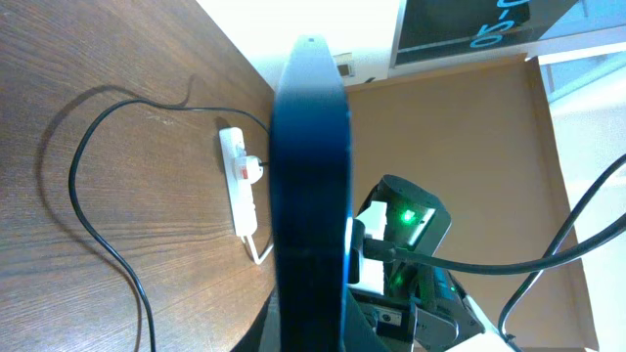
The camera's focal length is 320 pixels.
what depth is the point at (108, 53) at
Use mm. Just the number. 340
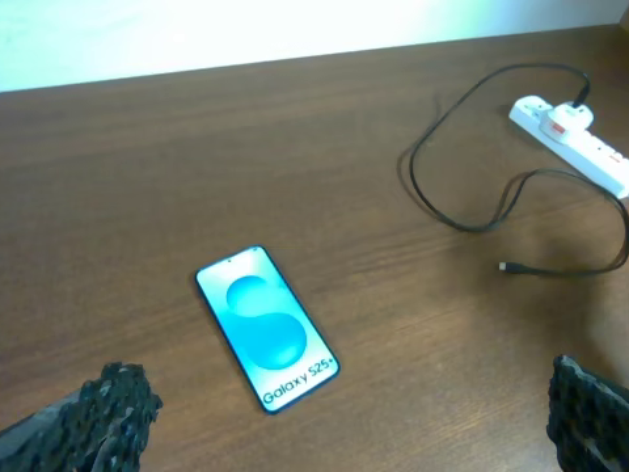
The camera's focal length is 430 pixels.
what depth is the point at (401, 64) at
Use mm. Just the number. 703
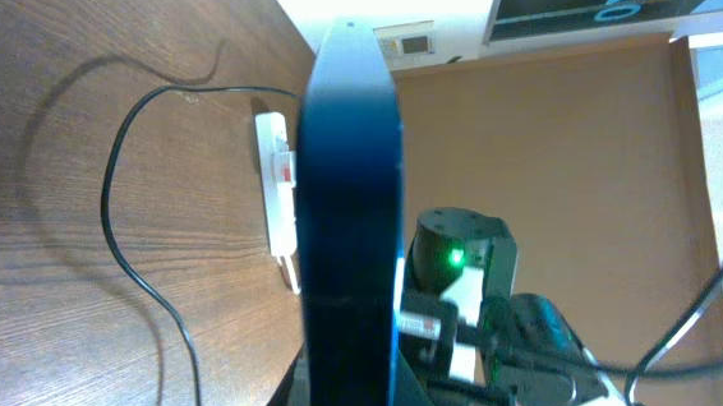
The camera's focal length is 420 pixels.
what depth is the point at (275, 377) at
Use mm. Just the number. 587
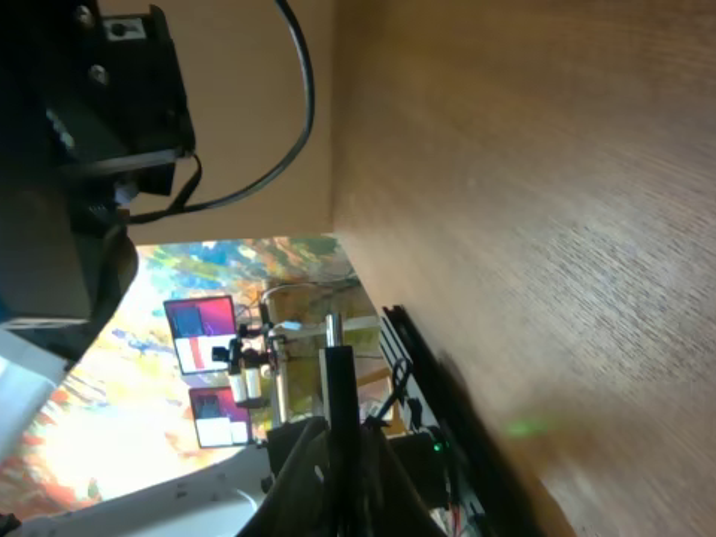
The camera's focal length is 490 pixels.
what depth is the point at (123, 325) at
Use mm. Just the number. 2633
